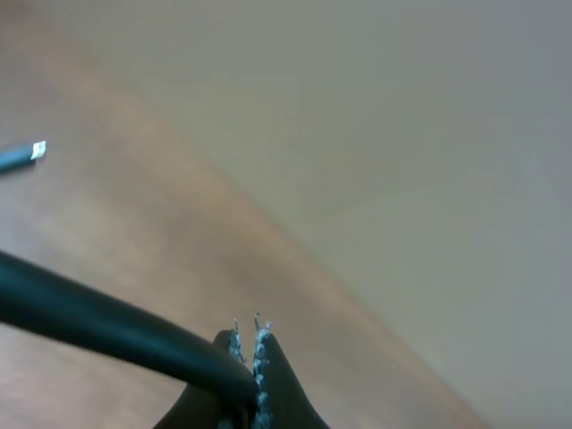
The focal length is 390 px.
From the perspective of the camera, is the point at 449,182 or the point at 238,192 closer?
the point at 449,182

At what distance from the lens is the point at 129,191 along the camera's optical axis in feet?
1.428

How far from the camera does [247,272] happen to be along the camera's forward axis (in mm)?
506

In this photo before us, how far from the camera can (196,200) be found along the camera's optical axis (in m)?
0.497

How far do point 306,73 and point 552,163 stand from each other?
24.5cm

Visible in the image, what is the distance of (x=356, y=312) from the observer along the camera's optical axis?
1.999 ft

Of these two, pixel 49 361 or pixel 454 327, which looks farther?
pixel 454 327

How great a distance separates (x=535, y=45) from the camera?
323 millimetres

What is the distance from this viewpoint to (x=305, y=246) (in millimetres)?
548

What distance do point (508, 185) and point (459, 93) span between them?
11.5 cm

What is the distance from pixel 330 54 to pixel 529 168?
0.220m

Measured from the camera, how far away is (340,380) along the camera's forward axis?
538mm

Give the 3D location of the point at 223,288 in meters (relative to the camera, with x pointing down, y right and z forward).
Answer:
(0.091, -0.078, 0.469)

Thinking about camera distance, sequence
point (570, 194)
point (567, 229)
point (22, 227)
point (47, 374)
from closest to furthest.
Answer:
point (47, 374) → point (22, 227) → point (570, 194) → point (567, 229)

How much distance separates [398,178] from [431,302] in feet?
0.705

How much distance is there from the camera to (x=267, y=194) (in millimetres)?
502

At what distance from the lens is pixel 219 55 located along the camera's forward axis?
0.392 m

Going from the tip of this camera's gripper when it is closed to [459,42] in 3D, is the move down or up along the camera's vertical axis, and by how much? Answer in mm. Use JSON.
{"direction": "up", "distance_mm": 177}

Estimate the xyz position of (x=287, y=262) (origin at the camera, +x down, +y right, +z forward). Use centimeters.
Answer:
(7.0, 0.1, 56.5)

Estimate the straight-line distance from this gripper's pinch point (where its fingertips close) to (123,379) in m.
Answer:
0.314

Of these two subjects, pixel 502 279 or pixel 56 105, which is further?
pixel 502 279

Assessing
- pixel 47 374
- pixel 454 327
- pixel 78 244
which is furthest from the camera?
pixel 454 327

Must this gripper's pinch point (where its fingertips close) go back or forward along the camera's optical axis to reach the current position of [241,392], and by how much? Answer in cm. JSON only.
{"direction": "back", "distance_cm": 3.1}

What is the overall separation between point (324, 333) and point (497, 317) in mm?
229

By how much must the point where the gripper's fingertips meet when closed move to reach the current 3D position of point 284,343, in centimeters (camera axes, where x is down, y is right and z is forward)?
(13.2, 0.7, 40.4)

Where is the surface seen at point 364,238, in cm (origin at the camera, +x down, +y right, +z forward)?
(3.2, 9.9, 50.9)

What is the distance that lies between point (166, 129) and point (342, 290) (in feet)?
1.120
